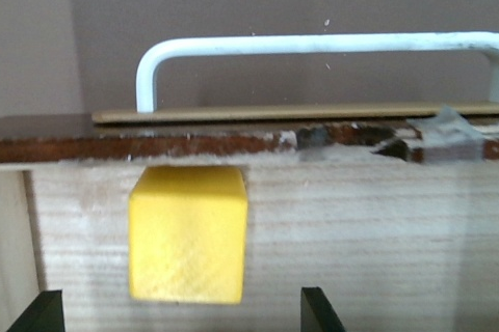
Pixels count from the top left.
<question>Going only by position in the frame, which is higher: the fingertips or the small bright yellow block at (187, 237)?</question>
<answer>the small bright yellow block at (187, 237)</answer>
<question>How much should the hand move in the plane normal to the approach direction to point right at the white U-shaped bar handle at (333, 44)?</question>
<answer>0.061 m to the right, 0.102 m up</answer>
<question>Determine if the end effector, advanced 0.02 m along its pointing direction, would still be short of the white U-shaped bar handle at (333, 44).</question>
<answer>no</answer>
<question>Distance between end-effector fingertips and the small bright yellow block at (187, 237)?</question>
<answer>~0.025 m</answer>
